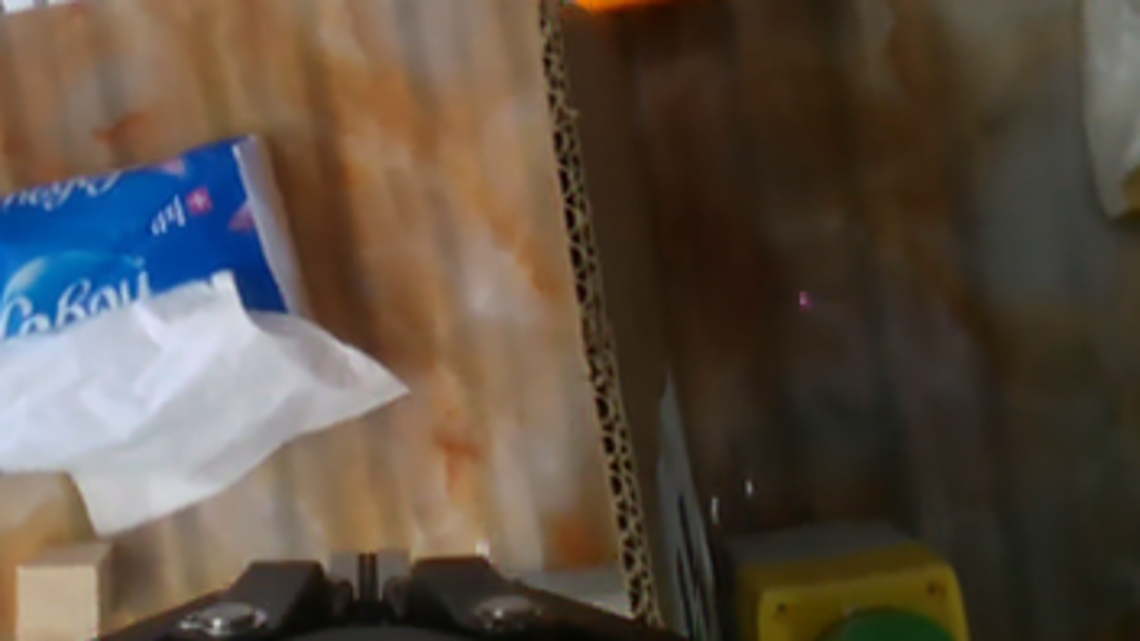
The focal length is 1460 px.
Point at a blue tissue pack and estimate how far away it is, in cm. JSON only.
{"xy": [79, 247], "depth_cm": 52.6}
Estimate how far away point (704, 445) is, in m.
0.57
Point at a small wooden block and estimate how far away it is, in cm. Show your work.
Pixel: (66, 581)
Edge pixels: (17, 602), (108, 602)
Span in the image = 108 - 17 = 91 px
Real span ≈ 3.4 cm
Depth = focal length × real span / span in the image = 1460 × 3.4 / 91 = 54.5 cm
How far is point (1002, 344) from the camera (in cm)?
57.3
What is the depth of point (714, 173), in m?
0.57
